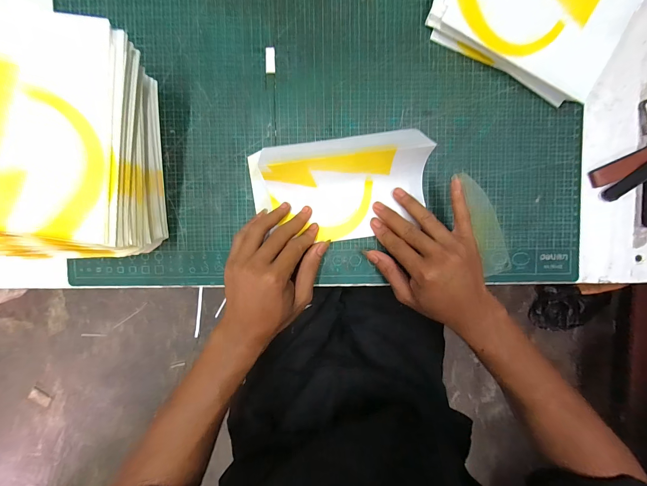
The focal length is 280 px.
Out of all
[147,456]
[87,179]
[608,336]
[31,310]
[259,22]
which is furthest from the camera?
[608,336]

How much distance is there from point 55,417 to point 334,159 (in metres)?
1.53

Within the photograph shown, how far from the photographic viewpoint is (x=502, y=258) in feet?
1.10

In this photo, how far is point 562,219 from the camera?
337 millimetres

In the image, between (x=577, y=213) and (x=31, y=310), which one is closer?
(x=577, y=213)

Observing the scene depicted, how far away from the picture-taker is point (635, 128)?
1.112 feet

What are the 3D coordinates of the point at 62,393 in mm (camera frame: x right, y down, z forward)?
(-998, 576, 1089)

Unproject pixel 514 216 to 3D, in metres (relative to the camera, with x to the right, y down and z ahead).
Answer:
(0.226, -0.031, 0.338)

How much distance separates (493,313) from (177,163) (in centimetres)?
38.7

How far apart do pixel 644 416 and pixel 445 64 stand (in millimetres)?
1174

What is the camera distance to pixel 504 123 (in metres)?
0.33

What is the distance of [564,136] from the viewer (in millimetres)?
335

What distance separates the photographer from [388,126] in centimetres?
33.0

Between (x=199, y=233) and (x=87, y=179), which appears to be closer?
(x=87, y=179)

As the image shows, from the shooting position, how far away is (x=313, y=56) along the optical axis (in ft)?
1.05

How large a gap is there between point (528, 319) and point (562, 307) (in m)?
0.12

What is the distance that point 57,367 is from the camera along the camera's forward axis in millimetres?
1066

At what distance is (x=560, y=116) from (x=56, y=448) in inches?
71.81

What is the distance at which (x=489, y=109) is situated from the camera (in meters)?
0.33

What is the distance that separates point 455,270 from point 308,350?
244 millimetres

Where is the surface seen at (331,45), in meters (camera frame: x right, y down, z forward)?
(0.009, -0.222, 0.320)

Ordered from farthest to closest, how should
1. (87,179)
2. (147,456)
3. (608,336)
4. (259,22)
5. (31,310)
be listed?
(608,336)
(31,310)
(259,22)
(147,456)
(87,179)
